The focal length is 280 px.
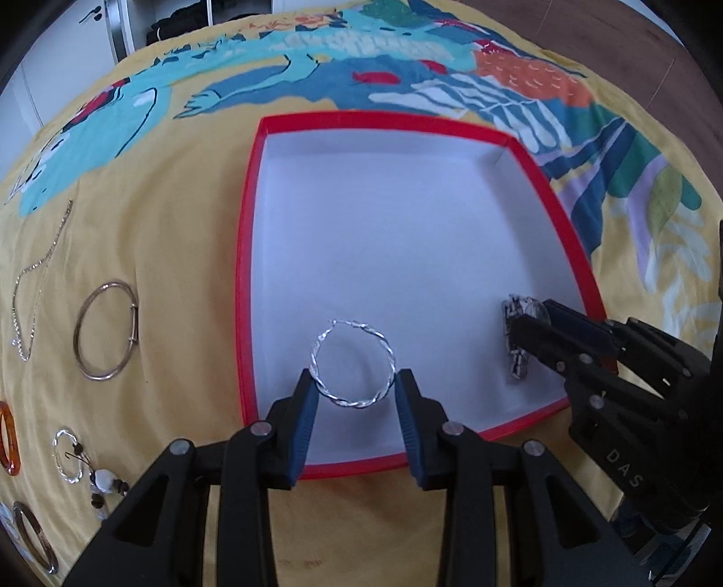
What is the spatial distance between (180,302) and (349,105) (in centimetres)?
22.6

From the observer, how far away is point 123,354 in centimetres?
12.2

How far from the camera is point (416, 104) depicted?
0.215 m

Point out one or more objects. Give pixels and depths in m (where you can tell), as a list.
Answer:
- twisted silver hoop earring (353,363)
- yellow bedspread (171,280): 0.140 m
- shallow red-rimmed box (246,252): 0.118 m
- gold-toned bangle (104,330)
- brownish bangle (35,537)
- thin chain necklace (32,289)

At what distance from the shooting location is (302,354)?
13.2 centimetres

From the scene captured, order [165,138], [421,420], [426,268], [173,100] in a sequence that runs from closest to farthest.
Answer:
1. [421,420]
2. [426,268]
3. [165,138]
4. [173,100]

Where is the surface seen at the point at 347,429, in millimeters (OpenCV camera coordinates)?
(-5, 60, 123)

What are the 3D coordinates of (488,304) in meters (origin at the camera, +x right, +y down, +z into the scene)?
(0.080, 0.000, 0.158)

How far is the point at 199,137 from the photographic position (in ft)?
0.616

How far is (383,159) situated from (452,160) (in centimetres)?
6.0

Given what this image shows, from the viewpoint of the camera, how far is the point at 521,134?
242 mm

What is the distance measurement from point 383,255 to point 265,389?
9.8 cm

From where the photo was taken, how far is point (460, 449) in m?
0.066

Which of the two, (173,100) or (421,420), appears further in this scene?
(173,100)

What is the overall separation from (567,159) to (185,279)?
408 millimetres

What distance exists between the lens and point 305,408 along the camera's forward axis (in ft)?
0.306

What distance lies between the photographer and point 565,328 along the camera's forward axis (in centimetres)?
12.6

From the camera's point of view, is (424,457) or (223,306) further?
(223,306)
